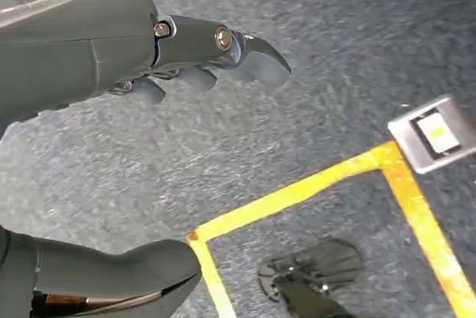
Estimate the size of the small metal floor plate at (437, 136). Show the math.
True span ~ 12.3 cm
Edge pixels: (421, 106), (450, 162)
Span in pixels = sqrt((450 - 421)**2 + (162 - 106)**2) = 63 px
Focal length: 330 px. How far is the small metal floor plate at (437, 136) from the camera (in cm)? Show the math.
Depth = focal length * true span / span in pixels = 330 * 12.3 / 63 = 64.4 cm
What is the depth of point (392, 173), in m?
0.67
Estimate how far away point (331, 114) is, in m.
0.71
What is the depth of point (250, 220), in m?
0.82
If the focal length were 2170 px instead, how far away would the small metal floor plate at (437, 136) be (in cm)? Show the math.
Depth = focal length * true span / span in pixels = 2170 * 12.3 / 63 = 423.7 cm
